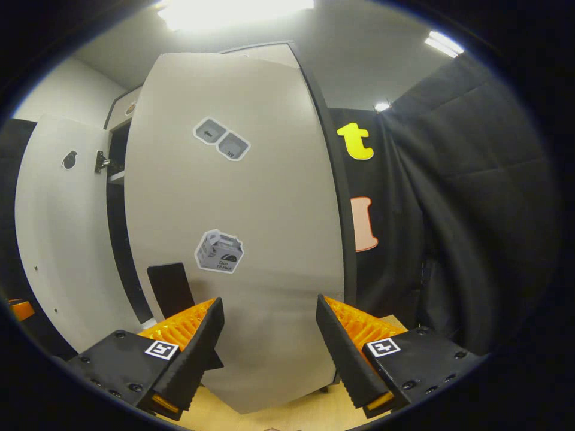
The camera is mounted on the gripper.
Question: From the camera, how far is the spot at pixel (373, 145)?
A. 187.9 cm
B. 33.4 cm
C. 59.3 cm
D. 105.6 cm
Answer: D.

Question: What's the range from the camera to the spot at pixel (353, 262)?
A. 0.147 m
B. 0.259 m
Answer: B.

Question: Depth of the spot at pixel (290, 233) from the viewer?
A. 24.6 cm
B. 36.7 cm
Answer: A.

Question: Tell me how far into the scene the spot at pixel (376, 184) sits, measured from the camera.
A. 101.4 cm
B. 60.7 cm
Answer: A.

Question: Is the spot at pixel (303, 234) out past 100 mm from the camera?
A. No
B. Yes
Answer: B.

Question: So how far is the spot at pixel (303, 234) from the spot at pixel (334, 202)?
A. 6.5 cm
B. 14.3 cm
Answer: A.

